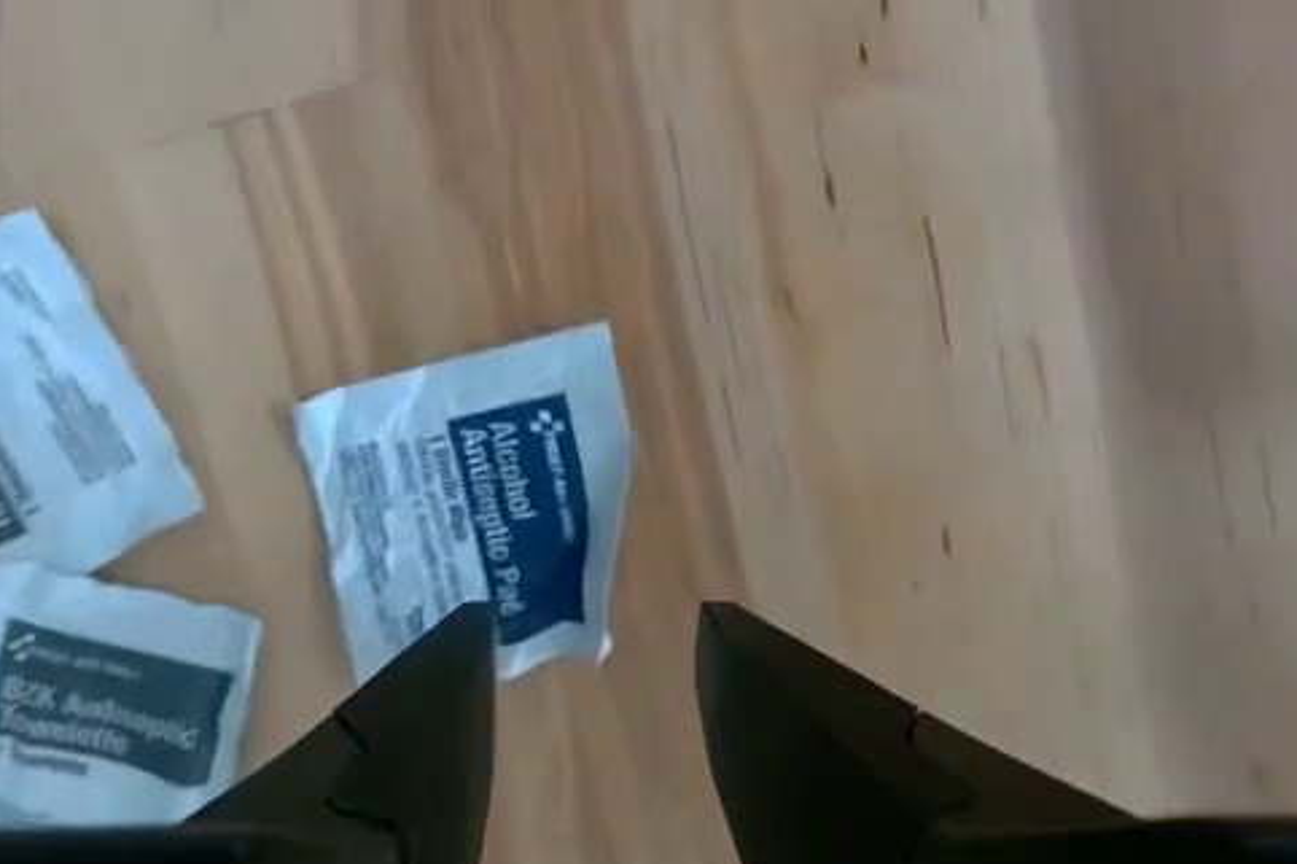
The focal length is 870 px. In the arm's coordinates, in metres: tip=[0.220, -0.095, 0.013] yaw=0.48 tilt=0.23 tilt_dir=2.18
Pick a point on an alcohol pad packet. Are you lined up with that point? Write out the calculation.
Alcohol pad packet: at (469, 526)
Spot straight below the gripper: (600, 576)
Gap right in the picture ≈ -0.021 m
Gap up in the picture ≈ 0.007 m
Picture right, in the arm's axes = (cos(yaw), sin(yaw)) = (cos(0.48), sin(0.48)) = (0.887, 0.462)
Picture up, in the arm's axes = (-sin(yaw), cos(yaw)) = (-0.462, 0.887)
Move = gap right × picture right + gap up × picture up = -0.021 × (0.887, 0.462) + 0.007 × (-0.462, 0.887) = (-0.022, -0.003) m
New position = tip + move = (0.220, -0.095) + (-0.022, -0.003) = (0.198, -0.098) m
Distance to move = √((-0.022)² + (-0.003)²) = 0.022 m
Lined up (within 0.02 m)? 0.022 ≥ 0.02, so no
